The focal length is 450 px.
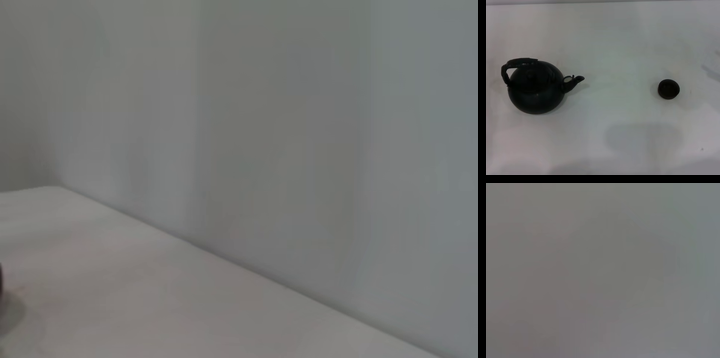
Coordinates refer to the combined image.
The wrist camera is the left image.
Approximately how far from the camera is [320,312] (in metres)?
0.535

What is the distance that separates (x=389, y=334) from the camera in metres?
0.516

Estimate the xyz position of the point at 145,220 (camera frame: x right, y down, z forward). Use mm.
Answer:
(-168, 69, 772)

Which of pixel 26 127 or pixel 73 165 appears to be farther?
pixel 26 127

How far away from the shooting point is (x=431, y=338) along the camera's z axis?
1.598 ft

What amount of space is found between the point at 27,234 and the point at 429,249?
0.580 metres

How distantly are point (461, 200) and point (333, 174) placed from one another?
5.25 inches

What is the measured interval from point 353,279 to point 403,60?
0.821 feet

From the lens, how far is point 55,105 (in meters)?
0.894

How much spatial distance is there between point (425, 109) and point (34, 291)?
483 millimetres

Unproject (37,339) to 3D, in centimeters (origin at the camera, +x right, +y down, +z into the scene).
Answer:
(-20.7, 16.0, 45.8)

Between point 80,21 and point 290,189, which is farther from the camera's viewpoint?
point 80,21

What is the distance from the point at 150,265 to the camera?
624 millimetres

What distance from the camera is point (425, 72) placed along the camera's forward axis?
43.1 cm

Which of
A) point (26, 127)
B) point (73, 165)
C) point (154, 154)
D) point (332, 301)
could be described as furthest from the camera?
point (26, 127)

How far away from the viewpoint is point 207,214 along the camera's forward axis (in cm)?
66.5

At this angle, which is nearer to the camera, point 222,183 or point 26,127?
point 222,183

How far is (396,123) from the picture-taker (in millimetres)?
456

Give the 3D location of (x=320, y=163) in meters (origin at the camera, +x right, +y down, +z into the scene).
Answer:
(0.088, -0.020, 0.522)

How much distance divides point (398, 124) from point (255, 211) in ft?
0.737

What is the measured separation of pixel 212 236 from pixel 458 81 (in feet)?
1.284

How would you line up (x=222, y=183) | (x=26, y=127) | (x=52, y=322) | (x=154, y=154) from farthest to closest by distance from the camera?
1. (x=26, y=127)
2. (x=154, y=154)
3. (x=222, y=183)
4. (x=52, y=322)

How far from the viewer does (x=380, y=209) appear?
0.488 meters
